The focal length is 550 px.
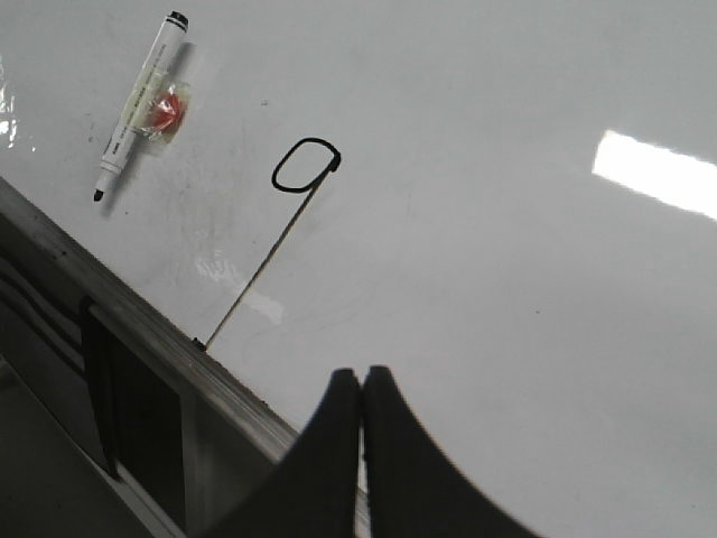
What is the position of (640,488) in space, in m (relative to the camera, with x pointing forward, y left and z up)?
(0.236, -0.118, -0.098)

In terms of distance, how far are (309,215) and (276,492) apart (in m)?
0.267

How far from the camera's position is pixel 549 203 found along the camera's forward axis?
0.922 feet

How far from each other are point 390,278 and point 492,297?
2.21 inches

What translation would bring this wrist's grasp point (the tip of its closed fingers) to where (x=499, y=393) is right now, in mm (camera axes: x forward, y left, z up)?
(149, -65, -34)

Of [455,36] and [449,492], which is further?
[455,36]

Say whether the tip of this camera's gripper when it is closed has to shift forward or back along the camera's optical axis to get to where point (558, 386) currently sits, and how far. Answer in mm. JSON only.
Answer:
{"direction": "forward", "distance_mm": 141}

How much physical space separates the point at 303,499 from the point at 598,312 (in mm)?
225

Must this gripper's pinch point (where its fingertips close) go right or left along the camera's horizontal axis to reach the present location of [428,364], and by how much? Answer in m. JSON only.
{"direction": "right", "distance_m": 0.033}

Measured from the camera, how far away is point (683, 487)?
231 mm

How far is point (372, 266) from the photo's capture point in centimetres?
30.8

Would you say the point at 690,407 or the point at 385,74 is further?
the point at 385,74

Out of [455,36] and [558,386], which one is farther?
[455,36]

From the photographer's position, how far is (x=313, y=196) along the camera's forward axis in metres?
0.333

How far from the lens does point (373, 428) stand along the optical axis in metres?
0.086

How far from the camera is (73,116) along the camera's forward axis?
0.426 metres

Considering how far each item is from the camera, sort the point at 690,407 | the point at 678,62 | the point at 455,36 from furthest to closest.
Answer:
the point at 455,36, the point at 678,62, the point at 690,407

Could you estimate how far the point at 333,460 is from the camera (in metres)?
0.078

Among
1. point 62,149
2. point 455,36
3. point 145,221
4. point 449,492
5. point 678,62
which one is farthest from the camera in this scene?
point 62,149

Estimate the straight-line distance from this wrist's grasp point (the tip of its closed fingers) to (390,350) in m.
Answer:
0.176

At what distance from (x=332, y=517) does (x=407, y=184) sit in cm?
26.0

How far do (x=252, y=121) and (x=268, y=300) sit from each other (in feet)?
0.404

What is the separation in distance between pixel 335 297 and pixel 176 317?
0.106 meters

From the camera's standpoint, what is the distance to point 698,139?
10.46 inches

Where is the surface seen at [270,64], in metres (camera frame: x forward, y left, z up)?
(0.371, 0.062, 0.130)

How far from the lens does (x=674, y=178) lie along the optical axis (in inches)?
10.35

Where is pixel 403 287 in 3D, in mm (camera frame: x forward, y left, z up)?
(298, -22, -16)
